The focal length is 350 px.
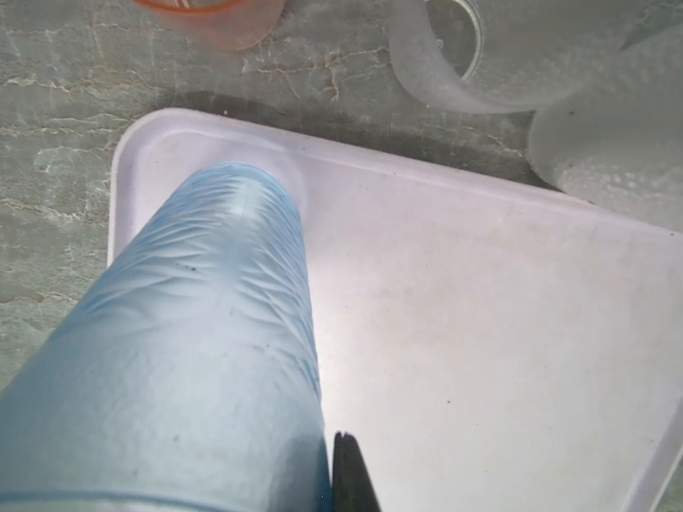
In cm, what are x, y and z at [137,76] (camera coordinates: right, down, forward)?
(-10.3, -8.5, 17.0)

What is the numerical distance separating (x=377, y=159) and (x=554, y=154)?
0.278ft

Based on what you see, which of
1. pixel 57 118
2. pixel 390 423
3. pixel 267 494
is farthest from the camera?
pixel 390 423

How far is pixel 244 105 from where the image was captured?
0.180 meters

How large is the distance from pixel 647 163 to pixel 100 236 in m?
0.247

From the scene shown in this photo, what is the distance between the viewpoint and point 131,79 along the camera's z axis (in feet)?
0.556

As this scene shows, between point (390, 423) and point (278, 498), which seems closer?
point (278, 498)

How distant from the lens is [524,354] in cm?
23.5

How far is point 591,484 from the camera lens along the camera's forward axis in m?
0.270

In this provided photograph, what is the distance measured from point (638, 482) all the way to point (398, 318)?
0.226 meters

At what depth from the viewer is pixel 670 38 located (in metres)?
0.127

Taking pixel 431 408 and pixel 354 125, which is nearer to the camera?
pixel 354 125

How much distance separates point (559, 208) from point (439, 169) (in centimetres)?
8.0

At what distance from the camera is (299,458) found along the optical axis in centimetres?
7.1

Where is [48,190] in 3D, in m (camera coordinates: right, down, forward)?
(-0.157, -0.033, 0.177)

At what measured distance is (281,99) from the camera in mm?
181

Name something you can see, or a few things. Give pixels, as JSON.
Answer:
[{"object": "blue tumbler", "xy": [198, 350]}]

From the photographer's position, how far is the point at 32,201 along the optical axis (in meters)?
0.177
